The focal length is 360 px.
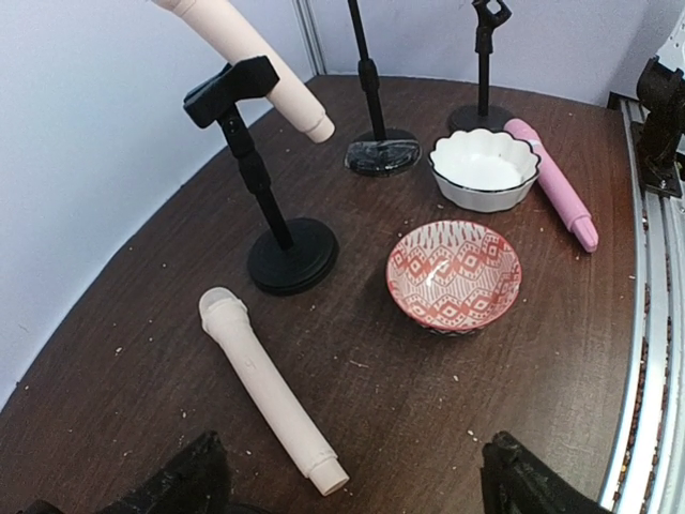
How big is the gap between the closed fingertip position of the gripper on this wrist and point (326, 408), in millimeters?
221

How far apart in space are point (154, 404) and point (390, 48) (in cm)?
83.7

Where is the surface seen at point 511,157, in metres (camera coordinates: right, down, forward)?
(0.213, -0.146, 0.436)

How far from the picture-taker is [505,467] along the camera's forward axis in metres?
0.078

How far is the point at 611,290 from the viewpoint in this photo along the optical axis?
0.307 meters

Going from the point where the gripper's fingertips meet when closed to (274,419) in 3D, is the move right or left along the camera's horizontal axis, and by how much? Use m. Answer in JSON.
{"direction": "left", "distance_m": 0.065}

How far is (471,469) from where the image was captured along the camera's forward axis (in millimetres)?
242

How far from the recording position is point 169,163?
599 millimetres

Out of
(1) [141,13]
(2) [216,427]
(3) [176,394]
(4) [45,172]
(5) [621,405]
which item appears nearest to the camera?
(5) [621,405]

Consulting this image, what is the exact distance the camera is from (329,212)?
0.463 m

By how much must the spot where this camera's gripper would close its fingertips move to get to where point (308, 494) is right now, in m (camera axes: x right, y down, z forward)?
(-0.036, 0.132, 0.162)

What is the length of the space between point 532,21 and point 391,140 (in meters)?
0.412

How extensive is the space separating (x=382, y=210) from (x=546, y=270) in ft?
0.686

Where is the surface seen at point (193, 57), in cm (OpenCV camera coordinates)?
(-30.0, -39.7, 55.9)

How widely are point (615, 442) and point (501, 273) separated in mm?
186

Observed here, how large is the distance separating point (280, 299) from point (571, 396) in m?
0.305

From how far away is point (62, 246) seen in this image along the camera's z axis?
0.456m

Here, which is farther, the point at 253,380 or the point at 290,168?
the point at 290,168

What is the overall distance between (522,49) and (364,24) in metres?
0.367

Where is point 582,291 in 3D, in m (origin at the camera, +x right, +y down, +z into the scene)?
(0.235, 0.025, 0.316)

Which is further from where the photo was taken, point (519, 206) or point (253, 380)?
point (519, 206)

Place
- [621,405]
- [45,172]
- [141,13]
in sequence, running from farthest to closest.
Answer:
[141,13]
[45,172]
[621,405]

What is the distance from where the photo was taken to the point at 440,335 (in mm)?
324

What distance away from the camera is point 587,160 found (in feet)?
1.436

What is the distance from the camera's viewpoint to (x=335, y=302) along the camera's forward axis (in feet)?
1.221

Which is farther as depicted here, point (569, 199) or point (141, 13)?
point (141, 13)

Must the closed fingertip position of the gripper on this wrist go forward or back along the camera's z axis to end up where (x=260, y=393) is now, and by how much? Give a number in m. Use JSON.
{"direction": "forward", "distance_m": 0.196}
